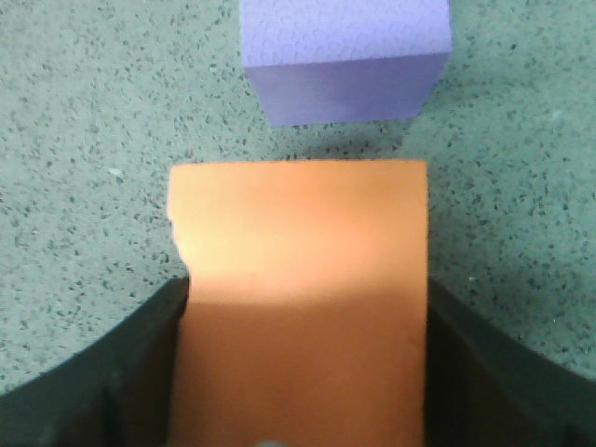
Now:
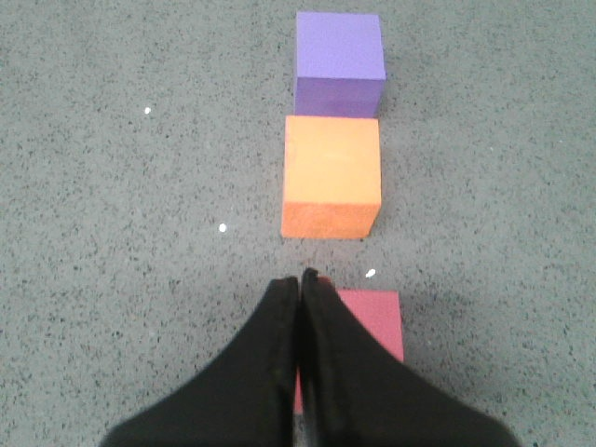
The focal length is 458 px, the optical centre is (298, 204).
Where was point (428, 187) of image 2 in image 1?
[538, 243]
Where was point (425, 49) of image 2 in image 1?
out of view
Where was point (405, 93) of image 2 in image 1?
[496, 27]
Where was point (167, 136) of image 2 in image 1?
[48, 165]
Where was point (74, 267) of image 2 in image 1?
out of view
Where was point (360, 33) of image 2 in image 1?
out of view
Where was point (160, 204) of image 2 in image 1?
[47, 302]
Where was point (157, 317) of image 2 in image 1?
out of view
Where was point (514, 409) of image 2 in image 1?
out of view
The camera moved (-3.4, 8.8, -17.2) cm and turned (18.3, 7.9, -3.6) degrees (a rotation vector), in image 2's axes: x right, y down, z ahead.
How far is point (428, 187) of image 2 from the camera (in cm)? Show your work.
Match in image 1: (538, 243)
Lens distortion: small
Corrected for the turn = (538, 243) rotated by (-18.3, -7.9, 3.6) degrees = (471, 407)
Parallax in y = 407 - 187 = 220 px
Pixels from centre = 407 - 204 = 203 px
Depth = (focal length * move down - pixels from centre * move ahead) / parallax = (458 * 8.8 - 203 * (-17.2)) / 220 = (4030.4 - (-3491.6)) / 220 = 7522 / 220 = 34.2 cm
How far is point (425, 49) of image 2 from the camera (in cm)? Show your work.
Match in image 1: out of view, so can't triangulate
Depth ≈ 40.2 cm
